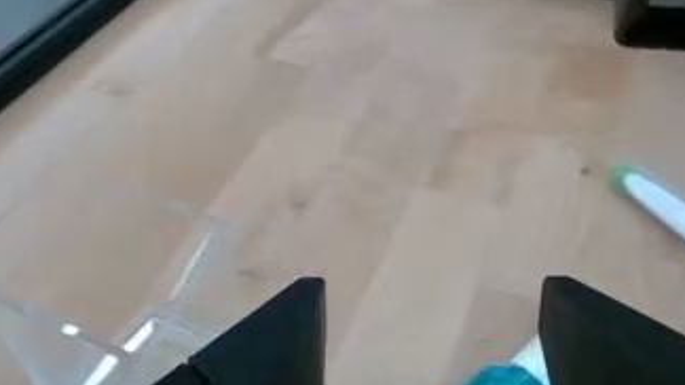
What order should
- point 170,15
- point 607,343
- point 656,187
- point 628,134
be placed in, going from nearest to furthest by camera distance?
1. point 607,343
2. point 656,187
3. point 628,134
4. point 170,15

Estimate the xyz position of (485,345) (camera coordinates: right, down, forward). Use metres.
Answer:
(0.060, 0.064, 0.286)

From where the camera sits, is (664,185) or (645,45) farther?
(664,185)

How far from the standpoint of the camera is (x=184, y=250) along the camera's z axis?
0.331m

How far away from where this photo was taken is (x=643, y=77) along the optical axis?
1.350ft

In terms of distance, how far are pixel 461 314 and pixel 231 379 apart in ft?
0.778

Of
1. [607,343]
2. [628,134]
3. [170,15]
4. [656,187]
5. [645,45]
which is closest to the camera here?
[607,343]

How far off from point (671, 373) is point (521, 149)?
0.308 metres

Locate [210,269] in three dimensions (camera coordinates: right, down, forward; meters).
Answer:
(-0.061, 0.036, 0.322)

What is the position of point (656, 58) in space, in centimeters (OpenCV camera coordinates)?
(19.9, -8.5, 42.3)

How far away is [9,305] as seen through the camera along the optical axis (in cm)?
31.2

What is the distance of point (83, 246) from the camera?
33.6 centimetres

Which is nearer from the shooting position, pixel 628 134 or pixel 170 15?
pixel 628 134

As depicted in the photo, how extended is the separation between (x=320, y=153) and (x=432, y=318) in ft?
0.391

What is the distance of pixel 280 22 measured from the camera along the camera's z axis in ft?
1.544

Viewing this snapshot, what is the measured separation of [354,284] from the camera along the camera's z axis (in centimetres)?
31.2

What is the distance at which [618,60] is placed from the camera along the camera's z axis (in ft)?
1.388

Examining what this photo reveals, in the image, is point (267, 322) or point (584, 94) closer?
point (267, 322)

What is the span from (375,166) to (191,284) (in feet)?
0.375

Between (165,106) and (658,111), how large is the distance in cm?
28.8

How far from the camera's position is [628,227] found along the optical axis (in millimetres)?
327

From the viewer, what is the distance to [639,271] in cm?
30.9

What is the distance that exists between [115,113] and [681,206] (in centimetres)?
31.3
